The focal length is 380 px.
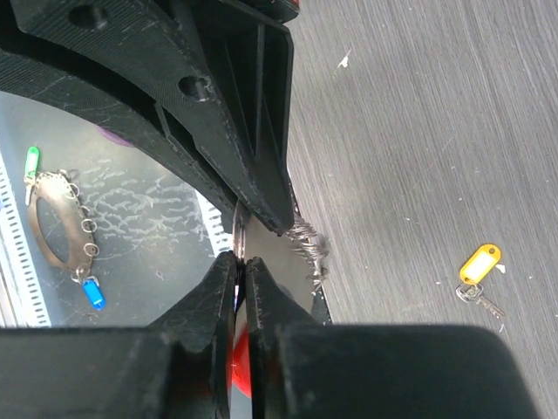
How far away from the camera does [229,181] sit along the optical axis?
0.431 ft

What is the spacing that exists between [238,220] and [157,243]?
0.41 meters

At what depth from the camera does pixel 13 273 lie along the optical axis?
2.012 feet

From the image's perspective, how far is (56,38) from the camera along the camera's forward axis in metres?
0.07

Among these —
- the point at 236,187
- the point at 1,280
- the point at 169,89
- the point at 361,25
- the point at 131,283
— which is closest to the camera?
the point at 169,89

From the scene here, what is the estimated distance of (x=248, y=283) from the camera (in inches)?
4.28

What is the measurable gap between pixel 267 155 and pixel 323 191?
31.8 centimetres

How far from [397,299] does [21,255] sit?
0.60m

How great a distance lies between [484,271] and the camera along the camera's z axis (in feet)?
1.36

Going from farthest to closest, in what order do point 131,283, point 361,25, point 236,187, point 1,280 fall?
1. point 1,280
2. point 131,283
3. point 361,25
4. point 236,187

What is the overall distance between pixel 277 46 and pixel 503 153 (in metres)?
0.34

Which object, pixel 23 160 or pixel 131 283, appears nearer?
pixel 131 283

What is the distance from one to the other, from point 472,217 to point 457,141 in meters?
0.08

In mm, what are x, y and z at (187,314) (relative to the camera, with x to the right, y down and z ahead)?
(-20, 23, 82)

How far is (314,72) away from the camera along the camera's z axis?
446mm

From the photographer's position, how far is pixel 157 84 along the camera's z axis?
0.10 meters

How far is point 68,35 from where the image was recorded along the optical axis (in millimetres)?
75

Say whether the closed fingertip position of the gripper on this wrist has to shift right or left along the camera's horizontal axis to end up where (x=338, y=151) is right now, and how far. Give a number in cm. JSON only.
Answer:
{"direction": "right", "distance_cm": 8.4}

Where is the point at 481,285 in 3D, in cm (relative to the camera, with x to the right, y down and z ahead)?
(21.6, 8.2, 42.0)

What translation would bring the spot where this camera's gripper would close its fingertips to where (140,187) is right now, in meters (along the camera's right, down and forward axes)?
(-0.182, -0.052, 0.376)

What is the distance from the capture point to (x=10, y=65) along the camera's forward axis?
8.1 cm

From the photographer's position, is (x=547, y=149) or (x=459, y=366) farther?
(x=547, y=149)

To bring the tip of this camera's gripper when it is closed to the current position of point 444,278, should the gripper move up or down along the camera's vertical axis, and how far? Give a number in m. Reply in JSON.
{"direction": "down", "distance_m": 0.057}

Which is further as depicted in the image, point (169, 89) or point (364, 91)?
point (364, 91)

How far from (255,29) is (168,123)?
0.143 ft

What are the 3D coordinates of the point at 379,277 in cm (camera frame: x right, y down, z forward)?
(11.6, 7.9, 44.9)

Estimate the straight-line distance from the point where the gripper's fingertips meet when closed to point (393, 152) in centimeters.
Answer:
32.7
